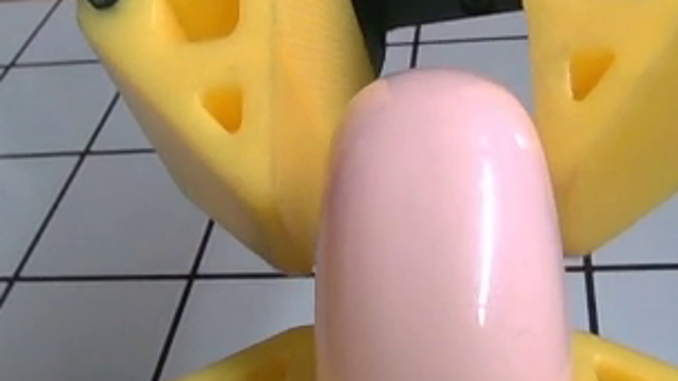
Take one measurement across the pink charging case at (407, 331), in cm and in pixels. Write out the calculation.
Actual span ≈ 1.9 cm
Endpoints: (315, 331), (568, 331)
Apparent span = 568 - 315 = 253 px
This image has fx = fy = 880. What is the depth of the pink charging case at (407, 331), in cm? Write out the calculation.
Distance = focal length × actual span / apparent span = 880 × 1.9 / 253 = 6.6 cm
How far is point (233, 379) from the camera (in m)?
0.076
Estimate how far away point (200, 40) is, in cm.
11.2
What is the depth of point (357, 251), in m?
0.065
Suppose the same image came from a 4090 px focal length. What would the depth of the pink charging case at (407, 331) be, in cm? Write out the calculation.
Distance = focal length × actual span / apparent span = 4090 × 1.9 / 253 = 30.7 cm
